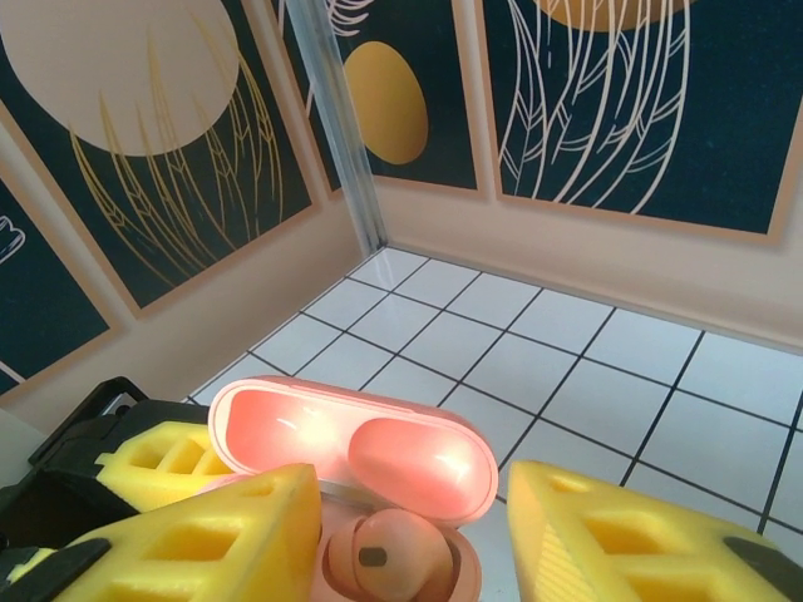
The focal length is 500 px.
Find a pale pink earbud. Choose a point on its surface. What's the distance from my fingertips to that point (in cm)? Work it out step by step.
Where the fingertips would meet: at (412, 489), depth ≈ 9.3 cm
Pale pink earbud: at (392, 557), depth ≈ 8.4 cm
Forward = object depth - fingertip depth = 8.4 - 9.3 = -0.9 cm
Right of the fingertips ≈ -0.4 cm
Down from the fingertips ≈ 0.8 cm
Distance = sqrt(forward^2 + right^2 + down^2) = sqrt((-0.9)^2 + (-0.4)^2 + 0.8^2) = 1.3 cm
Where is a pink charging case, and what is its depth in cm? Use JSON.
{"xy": [380, 452], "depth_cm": 9.7}
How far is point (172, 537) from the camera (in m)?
0.07
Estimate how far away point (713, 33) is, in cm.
42.7
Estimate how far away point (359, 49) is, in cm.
70.2
